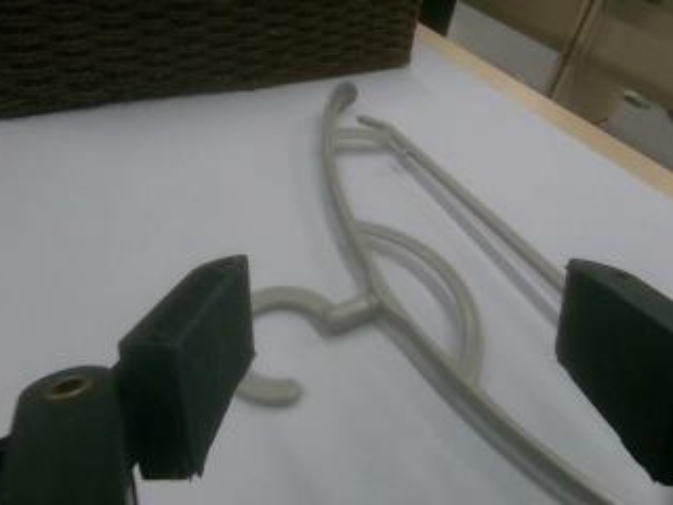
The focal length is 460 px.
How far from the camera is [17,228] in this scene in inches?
10.34

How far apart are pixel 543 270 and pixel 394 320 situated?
0.107 metres

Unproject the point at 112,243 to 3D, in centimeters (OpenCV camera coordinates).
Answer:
(-12.4, -0.5, 26.1)

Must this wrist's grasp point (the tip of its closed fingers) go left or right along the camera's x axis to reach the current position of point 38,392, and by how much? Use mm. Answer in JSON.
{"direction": "left", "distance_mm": 55}

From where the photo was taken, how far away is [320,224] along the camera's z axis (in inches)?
11.47

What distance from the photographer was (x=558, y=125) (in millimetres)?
471

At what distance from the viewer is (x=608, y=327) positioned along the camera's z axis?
3.22 inches

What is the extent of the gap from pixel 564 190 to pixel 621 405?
312mm

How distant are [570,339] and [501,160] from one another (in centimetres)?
30.9

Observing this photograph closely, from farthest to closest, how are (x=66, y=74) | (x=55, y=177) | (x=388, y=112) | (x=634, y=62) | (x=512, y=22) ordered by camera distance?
1. (x=512, y=22)
2. (x=634, y=62)
3. (x=388, y=112)
4. (x=66, y=74)
5. (x=55, y=177)

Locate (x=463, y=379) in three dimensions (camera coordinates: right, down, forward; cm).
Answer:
(6.1, 6.1, 21.4)

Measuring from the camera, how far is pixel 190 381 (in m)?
0.069

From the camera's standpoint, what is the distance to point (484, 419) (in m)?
0.205

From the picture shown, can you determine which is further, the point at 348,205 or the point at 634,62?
the point at 634,62

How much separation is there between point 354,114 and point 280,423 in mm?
286

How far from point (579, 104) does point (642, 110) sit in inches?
24.80

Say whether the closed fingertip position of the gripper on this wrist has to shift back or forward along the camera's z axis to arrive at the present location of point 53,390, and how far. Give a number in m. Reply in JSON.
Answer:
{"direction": "back", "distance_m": 0.047}

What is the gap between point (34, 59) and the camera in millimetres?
322

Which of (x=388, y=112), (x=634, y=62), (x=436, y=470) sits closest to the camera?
(x=436, y=470)

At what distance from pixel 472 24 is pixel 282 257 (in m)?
2.569

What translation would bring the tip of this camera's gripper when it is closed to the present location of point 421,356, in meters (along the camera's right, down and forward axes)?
(0.027, 0.046, 0.115)

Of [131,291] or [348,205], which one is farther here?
[348,205]

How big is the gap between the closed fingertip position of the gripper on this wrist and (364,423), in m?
0.111

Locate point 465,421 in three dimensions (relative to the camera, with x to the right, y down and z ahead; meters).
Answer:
(0.059, 0.077, 0.204)

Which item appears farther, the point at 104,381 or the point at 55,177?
the point at 55,177

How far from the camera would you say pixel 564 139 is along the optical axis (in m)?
0.415

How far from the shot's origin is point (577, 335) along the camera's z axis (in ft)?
0.299
